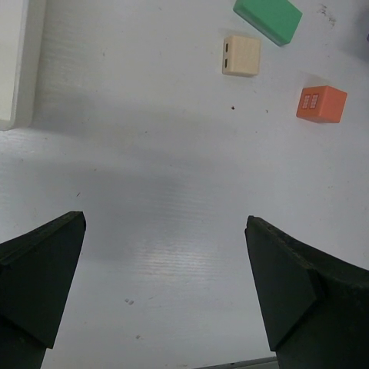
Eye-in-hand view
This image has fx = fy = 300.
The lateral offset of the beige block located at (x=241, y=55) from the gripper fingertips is 6.1 cm to the right.
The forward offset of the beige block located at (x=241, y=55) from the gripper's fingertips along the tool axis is 16.7 cm.
